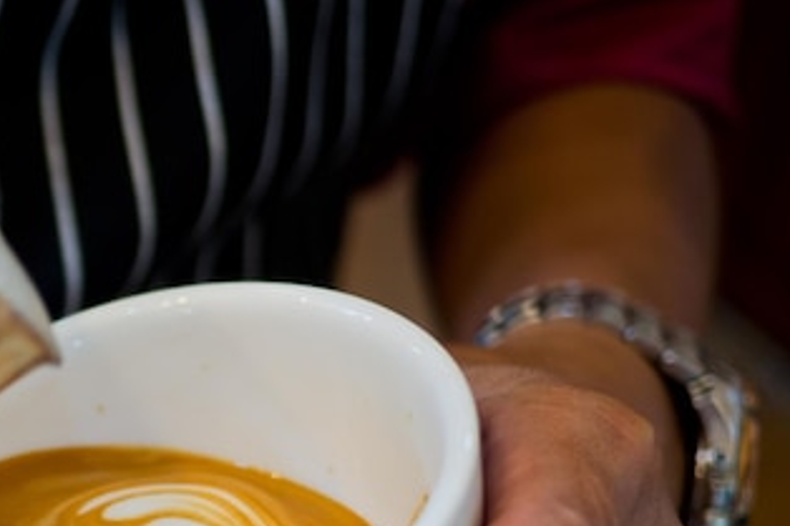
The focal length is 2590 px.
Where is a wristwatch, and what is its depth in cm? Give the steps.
Location: (693, 396)
Opposite edges: (564, 283), (751, 507)
Span in the image = √((751 - 564)² + (507 - 283)²) = 292 px
True span ≈ 6.2 cm
Depth = focal length · true span / span in the image = 2590 · 6.2 / 292 = 55.0 cm
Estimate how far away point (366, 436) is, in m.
0.453
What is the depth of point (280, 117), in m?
0.576
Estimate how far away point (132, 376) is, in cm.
46.7
